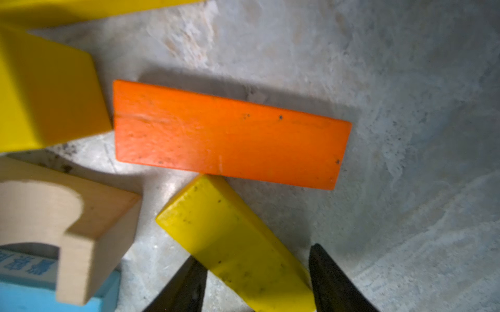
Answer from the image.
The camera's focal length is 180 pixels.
Input: Do you think the orange block at 177,129 is narrow enough for the gripper fingers if they open to 15mm?
a) No b) Yes
Output: a
Input: Camera directions only: what left/right, up/down and forward/back move takes the yellow bar at 61,13 to the orange block at 177,129?
a) right 36mm, then up 35mm, then forward 7mm b) left 36mm, then down 35mm, then forward 7mm c) right 36mm, then down 35mm, then forward 7mm d) left 36mm, then up 35mm, then forward 7mm
Output: c
Input: Versus the long yellow block at 207,218, is the yellow bar further right or further left in the image?
a) right b) left
Output: b
Input: In the image, should the long yellow block at 207,218 move up or down to reach the orange block at 177,129?
a) up b) down
Output: a
